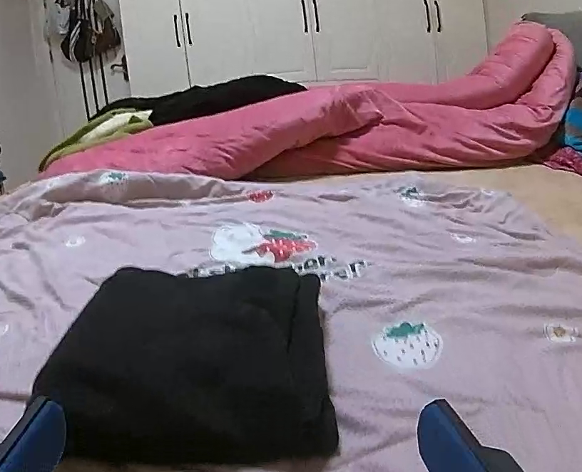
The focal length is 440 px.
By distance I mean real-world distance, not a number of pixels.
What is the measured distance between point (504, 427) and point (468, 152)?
0.957 metres

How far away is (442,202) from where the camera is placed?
0.728m

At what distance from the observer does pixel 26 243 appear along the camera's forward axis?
2.081 ft

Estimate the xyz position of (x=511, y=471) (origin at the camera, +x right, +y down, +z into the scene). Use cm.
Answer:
(4.9, 4.8, 7.4)

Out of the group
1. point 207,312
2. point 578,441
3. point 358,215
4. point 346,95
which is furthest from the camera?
point 346,95

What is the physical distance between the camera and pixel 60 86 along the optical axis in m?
3.078

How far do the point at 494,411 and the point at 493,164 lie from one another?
0.991 m

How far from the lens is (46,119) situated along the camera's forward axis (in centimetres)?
314.8

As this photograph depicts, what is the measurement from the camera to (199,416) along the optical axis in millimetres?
231

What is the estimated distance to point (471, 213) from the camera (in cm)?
67.0

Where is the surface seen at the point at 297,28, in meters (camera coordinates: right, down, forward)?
(0.066, -1.310, 2.544)

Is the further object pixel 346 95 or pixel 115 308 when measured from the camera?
pixel 346 95

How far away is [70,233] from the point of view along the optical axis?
67.4 cm

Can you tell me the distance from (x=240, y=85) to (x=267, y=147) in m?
0.363

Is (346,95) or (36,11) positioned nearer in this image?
(346,95)

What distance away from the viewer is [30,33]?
9.378 feet

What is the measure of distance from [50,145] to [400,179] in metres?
3.304

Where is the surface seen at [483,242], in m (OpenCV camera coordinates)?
(0.260, 0.004, 0.550)

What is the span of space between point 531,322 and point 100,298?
390 mm

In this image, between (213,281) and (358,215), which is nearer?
(213,281)

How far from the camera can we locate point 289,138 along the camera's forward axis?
1.006 metres

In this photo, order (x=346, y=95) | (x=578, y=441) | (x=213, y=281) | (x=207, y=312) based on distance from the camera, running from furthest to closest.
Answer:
1. (x=346, y=95)
2. (x=213, y=281)
3. (x=207, y=312)
4. (x=578, y=441)

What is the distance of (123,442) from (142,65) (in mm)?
2794
